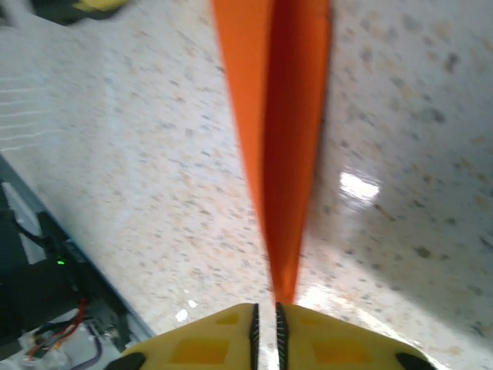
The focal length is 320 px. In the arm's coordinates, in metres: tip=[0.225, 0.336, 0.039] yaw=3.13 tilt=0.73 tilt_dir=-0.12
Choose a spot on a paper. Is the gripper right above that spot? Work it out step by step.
Paper: pixel (280, 123)
Going straight down, the gripper lands at: (326, 271)
Offset right in the image ≈ -0.013 m
Offset up in the image ≈ 0.052 m
Image right, in the arm's axes = (cos(yaw), sin(yaw)) = (cos(3.13), sin(3.13)) = (-1.000, 0.012)
Image up, in the arm's axes = (-sin(yaw), cos(yaw)) = (-0.012, -1.000)
Move = offset right · image right + offset up · image up = -0.013 · (-1.000, 0.012) + 0.052 · (-0.012, -1.000) = (0.012, -0.052) m
Target = tip + move = (0.225, 0.336) + (0.012, -0.052) = (0.237, 0.284) m
Length of the move = √(0.012² + (-0.052)²) = 0.053 m
Lined up (within 0.02 m)? 0.053 ≥ 0.02, so no
